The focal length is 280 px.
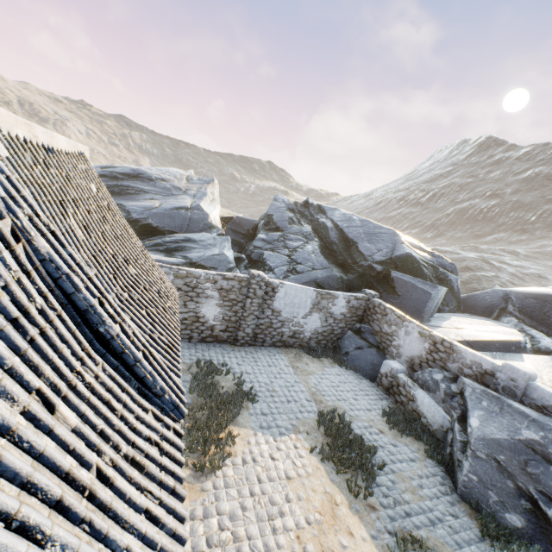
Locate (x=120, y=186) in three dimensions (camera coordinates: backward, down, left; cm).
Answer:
(-2009, -650, 1133)

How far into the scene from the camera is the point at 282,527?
5387 millimetres

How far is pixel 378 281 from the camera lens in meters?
15.9

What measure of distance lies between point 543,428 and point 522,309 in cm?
1194

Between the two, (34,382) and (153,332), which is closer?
(34,382)

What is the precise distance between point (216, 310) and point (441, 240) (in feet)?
238

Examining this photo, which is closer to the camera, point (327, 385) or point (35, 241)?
point (35, 241)

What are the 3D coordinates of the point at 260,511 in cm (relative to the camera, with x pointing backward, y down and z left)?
(-555, 475, 32)

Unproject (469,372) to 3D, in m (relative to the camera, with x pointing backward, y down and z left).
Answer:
(-9.27, 3.23, -6.51)

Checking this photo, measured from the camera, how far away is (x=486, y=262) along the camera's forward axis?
119ft

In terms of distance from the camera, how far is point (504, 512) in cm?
662

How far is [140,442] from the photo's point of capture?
2551 millimetres

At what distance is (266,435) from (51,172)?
739 centimetres

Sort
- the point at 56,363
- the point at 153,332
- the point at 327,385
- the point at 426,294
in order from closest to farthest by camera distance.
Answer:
the point at 56,363, the point at 153,332, the point at 327,385, the point at 426,294

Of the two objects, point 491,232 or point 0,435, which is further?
point 491,232

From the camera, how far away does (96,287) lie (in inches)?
121

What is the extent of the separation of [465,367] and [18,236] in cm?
1169

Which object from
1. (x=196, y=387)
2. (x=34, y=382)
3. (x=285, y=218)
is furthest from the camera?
(x=285, y=218)

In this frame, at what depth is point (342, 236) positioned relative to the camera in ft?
60.5

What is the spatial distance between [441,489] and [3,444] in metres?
9.47

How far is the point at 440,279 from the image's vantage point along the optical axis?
57.6ft

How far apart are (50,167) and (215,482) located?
655 centimetres

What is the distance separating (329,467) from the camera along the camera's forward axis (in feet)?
23.1
